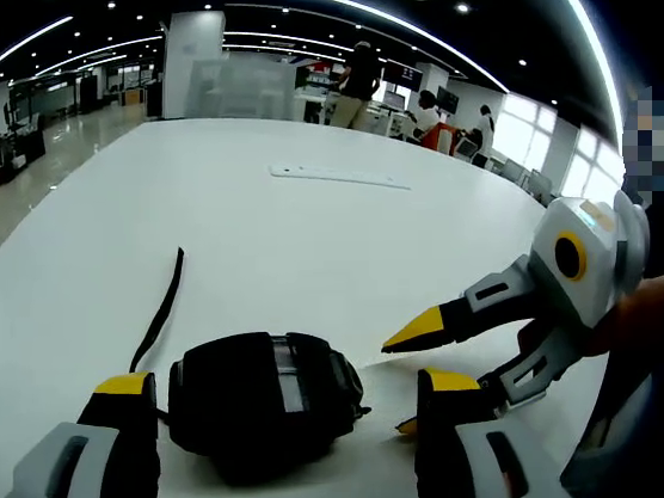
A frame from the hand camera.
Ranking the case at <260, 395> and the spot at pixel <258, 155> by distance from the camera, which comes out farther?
the spot at pixel <258, 155>
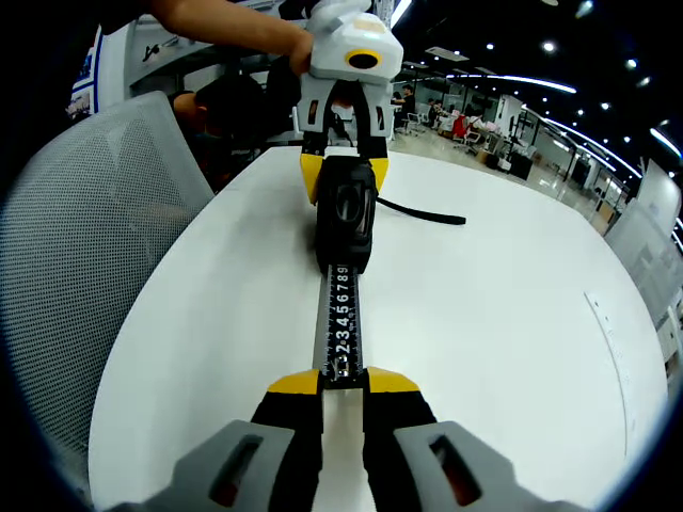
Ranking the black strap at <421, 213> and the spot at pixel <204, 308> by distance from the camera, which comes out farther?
the black strap at <421, 213>
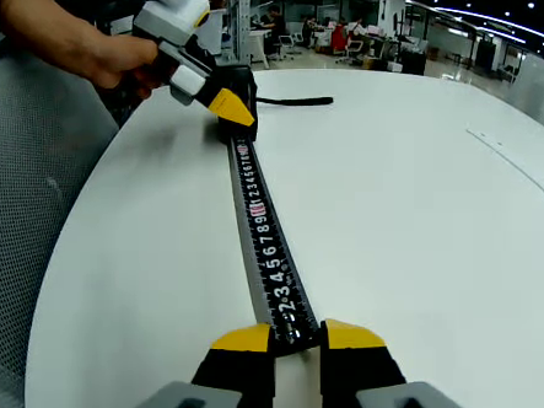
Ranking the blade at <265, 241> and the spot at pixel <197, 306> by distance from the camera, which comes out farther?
the blade at <265, 241>
